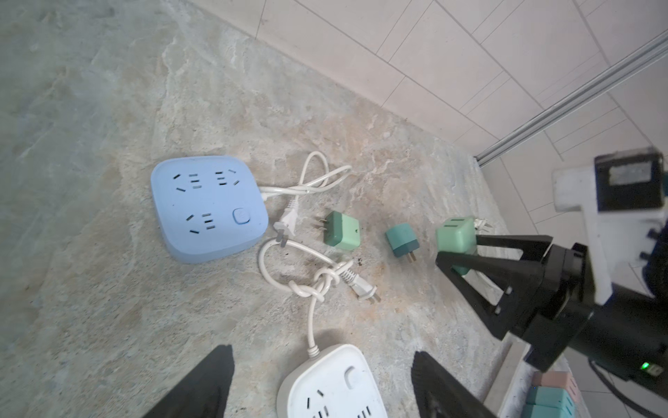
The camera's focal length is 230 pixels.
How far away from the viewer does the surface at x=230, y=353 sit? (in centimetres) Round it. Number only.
9
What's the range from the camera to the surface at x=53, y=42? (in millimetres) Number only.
246
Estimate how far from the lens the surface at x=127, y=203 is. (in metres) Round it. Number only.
0.22
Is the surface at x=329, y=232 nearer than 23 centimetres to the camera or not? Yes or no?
no
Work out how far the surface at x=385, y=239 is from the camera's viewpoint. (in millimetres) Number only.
390
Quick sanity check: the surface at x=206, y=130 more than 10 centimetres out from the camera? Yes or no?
yes
